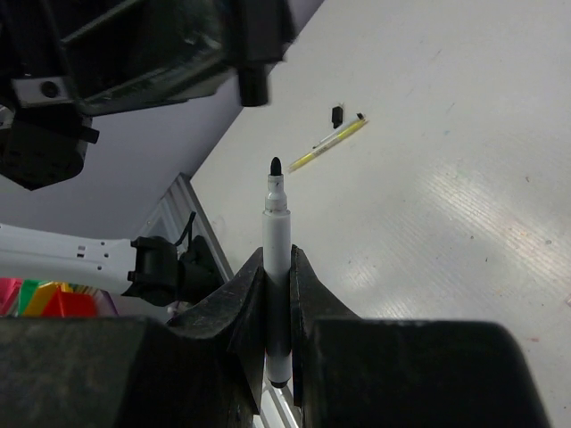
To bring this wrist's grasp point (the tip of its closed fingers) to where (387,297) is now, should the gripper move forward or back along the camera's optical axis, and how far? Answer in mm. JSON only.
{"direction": "forward", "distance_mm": 242}

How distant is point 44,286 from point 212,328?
107.7cm

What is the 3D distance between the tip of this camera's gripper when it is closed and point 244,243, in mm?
434

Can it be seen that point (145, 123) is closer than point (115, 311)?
Yes

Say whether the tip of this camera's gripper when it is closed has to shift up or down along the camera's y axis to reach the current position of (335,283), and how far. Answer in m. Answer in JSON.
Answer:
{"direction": "down", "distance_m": 0.071}

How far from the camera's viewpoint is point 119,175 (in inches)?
28.24

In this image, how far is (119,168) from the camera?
0.709m

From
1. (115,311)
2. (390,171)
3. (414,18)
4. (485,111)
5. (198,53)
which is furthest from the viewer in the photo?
(115,311)

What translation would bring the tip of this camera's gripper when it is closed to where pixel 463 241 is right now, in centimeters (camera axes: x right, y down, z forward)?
(18.1, 1.1, 20.9)

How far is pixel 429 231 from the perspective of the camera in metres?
0.383

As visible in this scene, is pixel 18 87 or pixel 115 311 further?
pixel 115 311

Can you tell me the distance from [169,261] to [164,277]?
0.086 ft

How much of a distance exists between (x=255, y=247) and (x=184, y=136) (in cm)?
32.5

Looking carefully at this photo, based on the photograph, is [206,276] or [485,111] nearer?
[485,111]

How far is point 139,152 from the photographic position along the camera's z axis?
707 mm

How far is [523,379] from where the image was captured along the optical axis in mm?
31

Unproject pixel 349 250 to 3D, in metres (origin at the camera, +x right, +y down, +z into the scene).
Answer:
(0.072, 0.048, 0.443)

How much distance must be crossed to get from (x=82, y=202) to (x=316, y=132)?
51.0 cm

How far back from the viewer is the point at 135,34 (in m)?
0.117

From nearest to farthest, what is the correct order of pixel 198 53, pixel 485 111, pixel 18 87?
pixel 198 53
pixel 18 87
pixel 485 111

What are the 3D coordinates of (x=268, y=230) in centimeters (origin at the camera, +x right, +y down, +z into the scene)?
(-0.7, 0.6, 11.2)

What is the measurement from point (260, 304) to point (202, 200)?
2.019 feet

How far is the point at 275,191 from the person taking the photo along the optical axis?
10.9 cm

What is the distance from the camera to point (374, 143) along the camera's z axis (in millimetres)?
469

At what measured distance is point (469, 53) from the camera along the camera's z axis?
1.377ft

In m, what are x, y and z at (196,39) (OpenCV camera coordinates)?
(-0.026, -0.046, 0.093)

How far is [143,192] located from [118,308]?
0.266 m
